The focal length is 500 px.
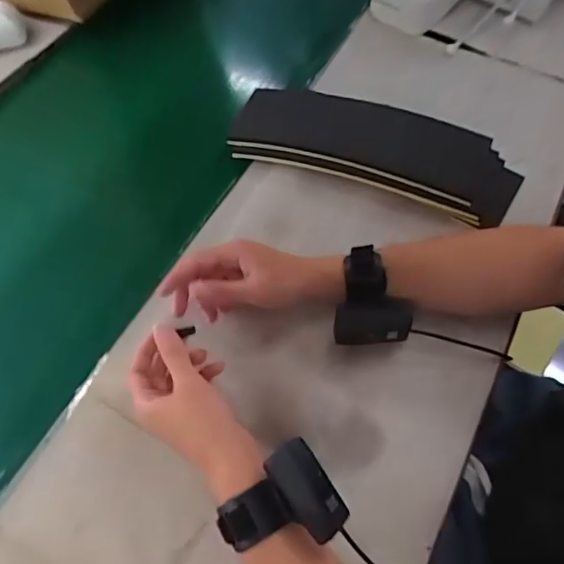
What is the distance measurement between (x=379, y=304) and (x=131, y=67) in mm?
628

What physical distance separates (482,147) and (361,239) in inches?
6.69

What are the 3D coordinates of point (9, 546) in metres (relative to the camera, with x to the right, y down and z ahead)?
(-0.222, 0.215, 0.405)

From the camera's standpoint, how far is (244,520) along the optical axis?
356mm

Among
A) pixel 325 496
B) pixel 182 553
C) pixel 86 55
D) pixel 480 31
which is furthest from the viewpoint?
pixel 86 55

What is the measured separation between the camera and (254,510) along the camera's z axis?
14.07 inches

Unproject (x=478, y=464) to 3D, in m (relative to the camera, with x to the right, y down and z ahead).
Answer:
(0.203, 0.188, 0.515)

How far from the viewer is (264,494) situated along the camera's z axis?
1.189ft

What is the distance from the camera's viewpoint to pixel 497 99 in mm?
698

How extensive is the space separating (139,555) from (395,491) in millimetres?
220

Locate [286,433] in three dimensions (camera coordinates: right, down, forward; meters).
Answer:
(0.004, 0.139, 0.457)

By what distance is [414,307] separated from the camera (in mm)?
476

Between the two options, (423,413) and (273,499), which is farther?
(423,413)

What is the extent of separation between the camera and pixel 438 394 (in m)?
0.47

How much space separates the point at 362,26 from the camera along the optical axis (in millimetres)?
681

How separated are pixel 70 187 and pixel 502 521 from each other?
0.69 m

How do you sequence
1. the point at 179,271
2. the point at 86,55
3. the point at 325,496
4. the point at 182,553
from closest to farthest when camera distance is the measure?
the point at 325,496 < the point at 182,553 < the point at 179,271 < the point at 86,55

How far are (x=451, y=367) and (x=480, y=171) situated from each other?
23.6cm

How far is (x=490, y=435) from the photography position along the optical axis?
54.4 centimetres

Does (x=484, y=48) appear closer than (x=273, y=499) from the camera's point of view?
No

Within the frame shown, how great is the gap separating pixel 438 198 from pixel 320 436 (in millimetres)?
283

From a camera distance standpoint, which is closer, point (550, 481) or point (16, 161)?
point (550, 481)

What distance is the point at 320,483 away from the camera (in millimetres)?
359
